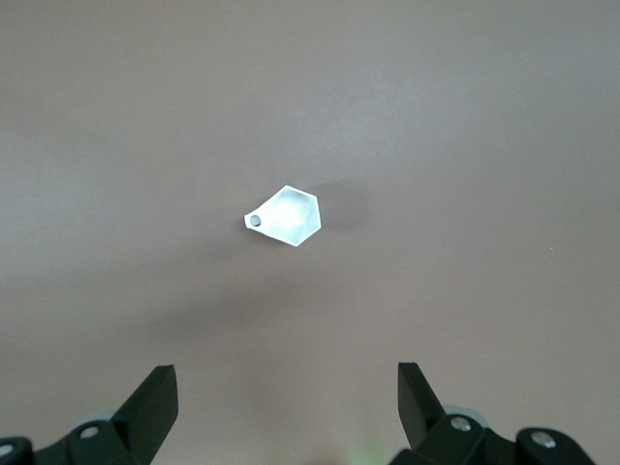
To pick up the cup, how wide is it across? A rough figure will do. 10 cm.
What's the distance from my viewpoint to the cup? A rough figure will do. 61 cm.
